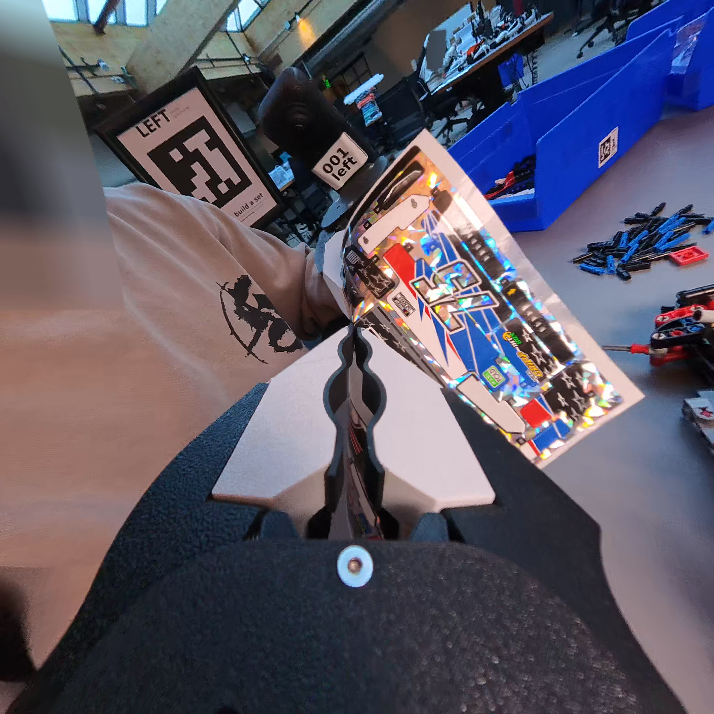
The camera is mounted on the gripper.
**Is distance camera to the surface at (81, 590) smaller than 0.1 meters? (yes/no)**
No

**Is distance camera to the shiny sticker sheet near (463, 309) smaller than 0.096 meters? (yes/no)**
No

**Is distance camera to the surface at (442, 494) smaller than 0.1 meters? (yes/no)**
Yes

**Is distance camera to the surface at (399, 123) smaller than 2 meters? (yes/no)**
No

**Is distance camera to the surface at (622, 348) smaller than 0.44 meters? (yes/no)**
Yes

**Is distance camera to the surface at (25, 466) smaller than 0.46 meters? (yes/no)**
Yes

